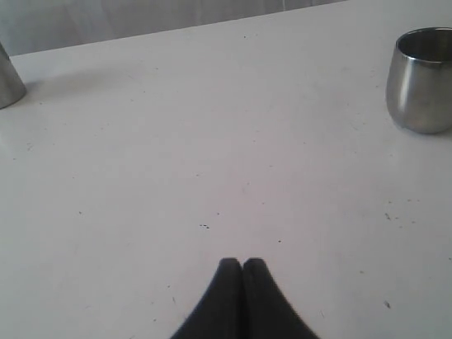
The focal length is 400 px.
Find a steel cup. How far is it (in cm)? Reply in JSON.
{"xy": [431, 78], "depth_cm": 33.4}
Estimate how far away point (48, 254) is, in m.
0.32
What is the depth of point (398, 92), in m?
0.36
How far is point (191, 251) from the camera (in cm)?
30.1
